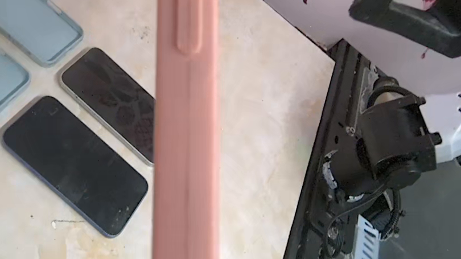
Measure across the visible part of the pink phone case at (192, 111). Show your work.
Actual span ≈ 1.0 cm
Edge pixels: (155, 111), (217, 111)
Apparent span = 217 - 155 = 62 px
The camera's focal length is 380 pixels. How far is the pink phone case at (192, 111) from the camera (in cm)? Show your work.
Depth = focal length · actual span / apparent span = 380 · 1.0 / 62 = 6.1 cm
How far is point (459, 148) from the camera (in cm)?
42.4
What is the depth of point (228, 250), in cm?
42.6
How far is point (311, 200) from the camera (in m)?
0.51
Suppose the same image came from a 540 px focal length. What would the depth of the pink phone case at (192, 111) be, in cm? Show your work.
Depth = focal length · actual span / apparent span = 540 · 1.0 / 62 = 8.7 cm
